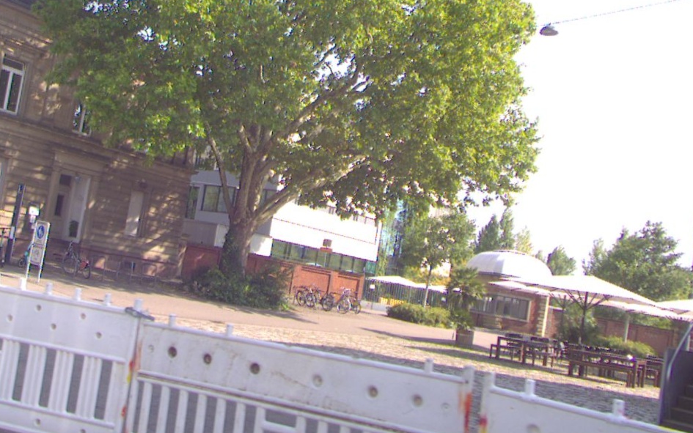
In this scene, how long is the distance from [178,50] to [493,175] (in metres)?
12.1

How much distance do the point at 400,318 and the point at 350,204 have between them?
7.37 metres

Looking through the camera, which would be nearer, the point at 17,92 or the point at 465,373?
the point at 465,373

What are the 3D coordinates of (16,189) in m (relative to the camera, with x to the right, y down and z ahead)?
(-13.62, -1.08, 28.49)

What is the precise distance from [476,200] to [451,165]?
1.81 meters

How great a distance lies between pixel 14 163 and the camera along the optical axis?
28.4 metres

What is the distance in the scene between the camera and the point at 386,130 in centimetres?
2582

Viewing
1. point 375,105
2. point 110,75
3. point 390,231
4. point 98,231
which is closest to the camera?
point 110,75

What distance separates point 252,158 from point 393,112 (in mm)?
6579

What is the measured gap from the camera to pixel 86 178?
1250 inches

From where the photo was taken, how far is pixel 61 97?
30.1 meters

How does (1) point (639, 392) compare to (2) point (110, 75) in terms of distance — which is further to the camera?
(2) point (110, 75)

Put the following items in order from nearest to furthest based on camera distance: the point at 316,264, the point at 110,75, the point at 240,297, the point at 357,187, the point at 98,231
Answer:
the point at 110,75 < the point at 240,297 < the point at 98,231 < the point at 357,187 < the point at 316,264

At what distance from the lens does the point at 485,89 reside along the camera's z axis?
30.0m

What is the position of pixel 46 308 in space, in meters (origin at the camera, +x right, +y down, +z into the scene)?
(-5.47, 1.60, 12.64)

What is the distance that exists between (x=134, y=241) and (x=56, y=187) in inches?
193

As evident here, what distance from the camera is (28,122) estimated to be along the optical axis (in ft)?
94.3

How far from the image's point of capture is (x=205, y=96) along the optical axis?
24.2m

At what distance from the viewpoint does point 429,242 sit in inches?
1562

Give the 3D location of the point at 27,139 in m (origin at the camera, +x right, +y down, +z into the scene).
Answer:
(-13.22, -3.07, 28.72)

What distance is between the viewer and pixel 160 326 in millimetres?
12720

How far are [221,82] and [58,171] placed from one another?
10.1 m

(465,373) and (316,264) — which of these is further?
(316,264)
